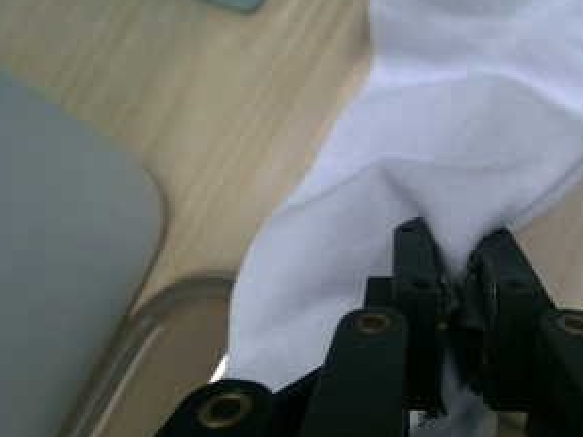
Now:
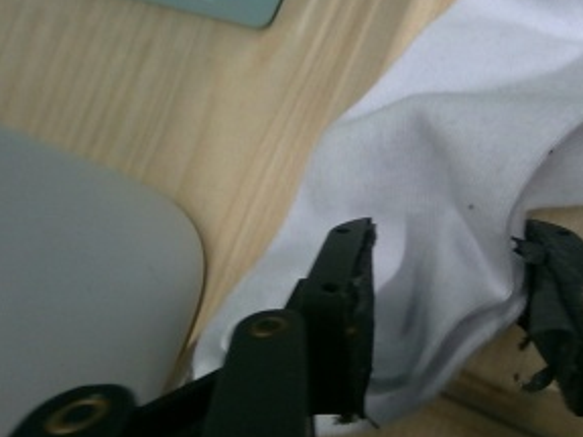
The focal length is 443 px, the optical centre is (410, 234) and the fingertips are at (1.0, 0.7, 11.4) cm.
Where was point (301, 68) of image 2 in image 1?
[281, 53]
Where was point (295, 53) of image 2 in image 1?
[276, 39]
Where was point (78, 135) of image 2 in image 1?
[51, 86]
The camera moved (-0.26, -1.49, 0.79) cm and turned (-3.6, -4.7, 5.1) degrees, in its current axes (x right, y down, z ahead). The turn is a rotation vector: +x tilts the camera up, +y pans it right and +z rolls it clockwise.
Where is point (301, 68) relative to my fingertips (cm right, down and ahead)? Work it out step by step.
Same point in image 1: (281, 53)
Lens distortion: small
Corrected for the turn = (281, 53) rotated by (3.6, 4.7, -5.1) degrees = (300, 35)
Disparity in y = 35 - 68 = -33 px
Pixels from centre = 35 - 234 = -199 px
Depth = (focal length · move down - pixels from centre · move ahead) / disparity = (443 · (-1.49) - (-199) · 0.79) / (-33) = (-660.07 - (-157.21)) / (-33) = -502.86 / (-33) = 15.2 cm
Right of the camera = (x - centre x) · depth / focal length = (301 - 410) · 15.2 / 443 = -3.7 cm
Down from the camera = (y - centre y) · depth / focal length = (68 - 234) · 15.2 / 443 = -5.7 cm
From the fingertips = (right, down, depth) - fingertips = (-3.7, -5.7, 15.2) - (1.0, 0.7, 11.4) = (-4.7, -6.4, 3.8) cm
Would the fingertips close on that exact spot? no
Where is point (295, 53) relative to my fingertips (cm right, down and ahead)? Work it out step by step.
Same point in image 1: (276, 39)
Lens distortion: small
Corrected for the turn = (276, 39) rotated by (3.6, 4.7, -5.1) degrees = (293, 21)
Disparity in y = 21 - 53 = -32 px
Pixels from centre = 21 - 234 = -213 px
Depth = (focal length · move down - pixels from centre · move ahead) / disparity = (443 · (-1.49) - (-213) · 0.79) / (-32) = (-660.07 - (-168.27)) / (-32) = -491.8 / (-32) = 15.4 cm
Right of the camera = (x - centre x) · depth / focal length = (295 - 410) · 15.4 / 443 = -4.0 cm
Down from the camera = (y - centre y) · depth / focal length = (53 - 234) · 15.4 / 443 = -6.3 cm
From the fingertips = (right, down, depth) - fingertips = (-4.0, -6.3, 15.4) - (1.0, 0.7, 11.4) = (-5.0, -7.0, 4.0) cm
Would the fingertips close on that exact spot? no
